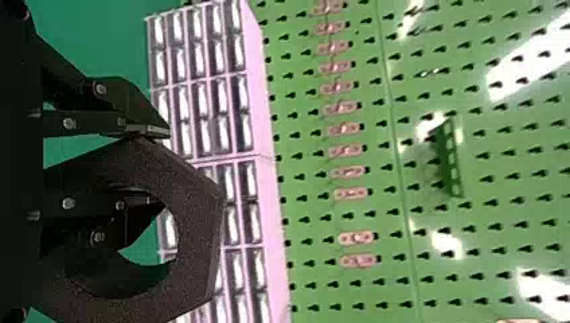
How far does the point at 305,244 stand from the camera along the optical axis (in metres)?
0.671

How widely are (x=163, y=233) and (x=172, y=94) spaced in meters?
0.278

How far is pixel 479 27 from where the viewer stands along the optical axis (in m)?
0.634

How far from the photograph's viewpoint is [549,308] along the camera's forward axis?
56.9 cm

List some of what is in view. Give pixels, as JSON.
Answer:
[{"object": "nut", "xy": [195, 236]}]

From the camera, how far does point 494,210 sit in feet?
1.972

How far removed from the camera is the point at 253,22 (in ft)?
2.127

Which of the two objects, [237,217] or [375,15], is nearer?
[237,217]

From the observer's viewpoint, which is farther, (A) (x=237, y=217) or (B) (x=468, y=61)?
(B) (x=468, y=61)

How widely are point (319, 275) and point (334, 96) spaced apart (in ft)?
1.359

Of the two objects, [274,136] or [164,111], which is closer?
[164,111]

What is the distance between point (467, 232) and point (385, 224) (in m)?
0.167

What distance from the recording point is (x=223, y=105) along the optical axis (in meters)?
0.565

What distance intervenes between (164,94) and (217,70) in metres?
0.119

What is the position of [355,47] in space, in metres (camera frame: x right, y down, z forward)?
(0.163, -0.274, 0.682)

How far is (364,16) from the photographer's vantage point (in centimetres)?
68.2

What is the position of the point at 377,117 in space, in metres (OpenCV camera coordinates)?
(0.207, -0.106, 0.661)

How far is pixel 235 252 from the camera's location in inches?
21.18
